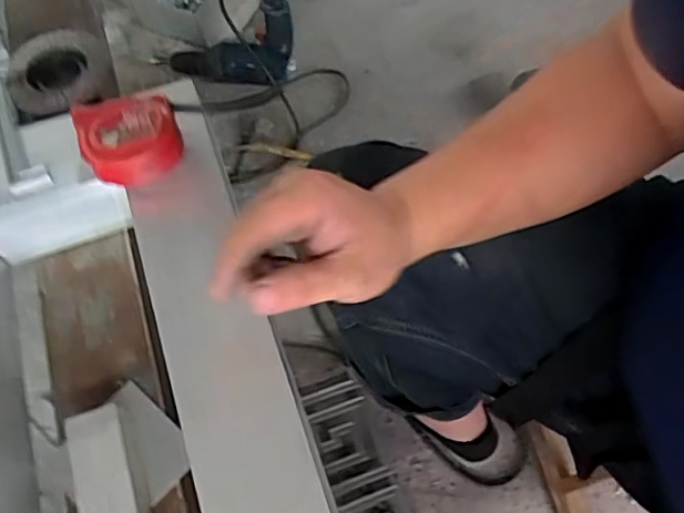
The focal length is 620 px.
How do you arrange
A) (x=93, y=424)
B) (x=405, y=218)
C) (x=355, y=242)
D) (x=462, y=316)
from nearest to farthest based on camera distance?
(x=355, y=242) < (x=405, y=218) < (x=93, y=424) < (x=462, y=316)

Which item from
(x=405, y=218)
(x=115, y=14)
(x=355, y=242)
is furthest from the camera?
(x=115, y=14)

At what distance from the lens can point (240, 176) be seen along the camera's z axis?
1086 mm

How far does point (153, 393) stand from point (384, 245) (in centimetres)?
22.4

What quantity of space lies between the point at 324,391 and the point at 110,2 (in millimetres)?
921

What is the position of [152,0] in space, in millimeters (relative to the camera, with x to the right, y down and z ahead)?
(-377, -513, 1282)

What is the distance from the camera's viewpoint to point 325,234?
33.7 centimetres

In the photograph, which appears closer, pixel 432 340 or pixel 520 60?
pixel 432 340

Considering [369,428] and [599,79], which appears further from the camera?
[369,428]

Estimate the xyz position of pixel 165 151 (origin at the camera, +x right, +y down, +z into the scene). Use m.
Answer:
(-0.121, -0.073, 0.440)

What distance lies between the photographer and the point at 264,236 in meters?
0.33

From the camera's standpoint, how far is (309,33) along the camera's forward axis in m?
1.16

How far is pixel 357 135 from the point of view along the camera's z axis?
1.17m

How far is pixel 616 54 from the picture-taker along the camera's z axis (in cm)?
39.2

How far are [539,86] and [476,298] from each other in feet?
0.52

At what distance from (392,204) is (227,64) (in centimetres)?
87.4

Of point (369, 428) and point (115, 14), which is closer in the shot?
point (369, 428)

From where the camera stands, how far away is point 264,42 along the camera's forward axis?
43.14 inches

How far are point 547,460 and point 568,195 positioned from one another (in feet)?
1.67

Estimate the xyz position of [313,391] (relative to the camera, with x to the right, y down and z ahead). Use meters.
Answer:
(-0.040, 0.193, 0.887)

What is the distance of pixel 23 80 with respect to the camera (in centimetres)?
59.5

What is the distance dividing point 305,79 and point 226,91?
0.487ft

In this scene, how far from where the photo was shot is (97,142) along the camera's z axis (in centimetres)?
43.3
